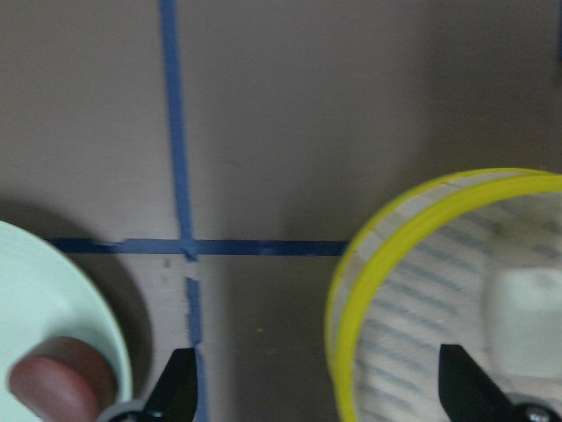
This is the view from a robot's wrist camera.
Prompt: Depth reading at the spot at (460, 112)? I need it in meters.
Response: 0.257m or so.

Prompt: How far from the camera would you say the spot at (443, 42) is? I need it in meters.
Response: I'd estimate 0.251m.

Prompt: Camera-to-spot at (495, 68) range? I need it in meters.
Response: About 0.253m from the camera.

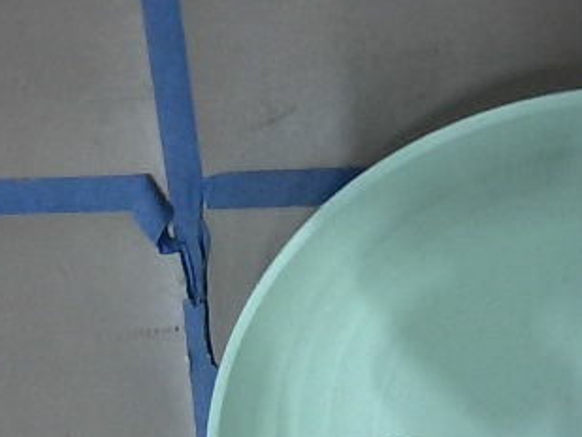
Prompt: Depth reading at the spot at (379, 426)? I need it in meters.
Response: 0.228m or so.

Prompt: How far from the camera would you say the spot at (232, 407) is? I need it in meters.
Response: I'd estimate 0.214m.

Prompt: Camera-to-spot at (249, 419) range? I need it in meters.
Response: About 0.219m from the camera.

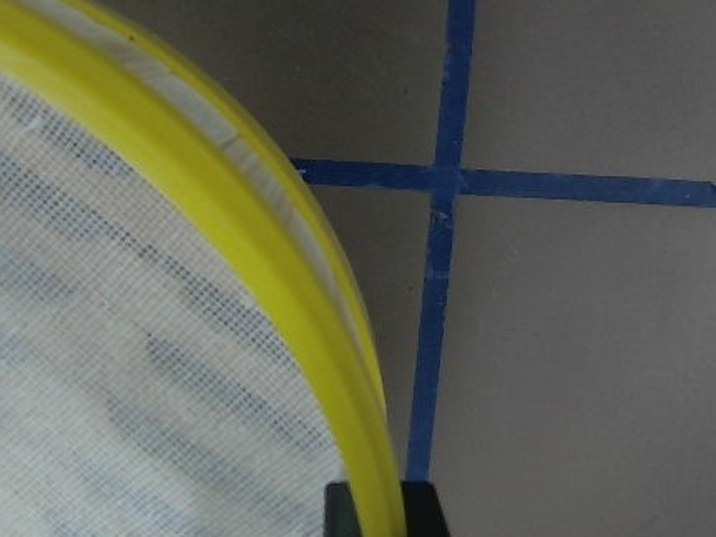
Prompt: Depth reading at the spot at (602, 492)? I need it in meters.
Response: 0.345m or so.

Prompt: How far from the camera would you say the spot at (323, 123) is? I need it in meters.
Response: I'd estimate 0.292m.

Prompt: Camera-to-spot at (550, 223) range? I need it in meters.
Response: About 0.307m from the camera.

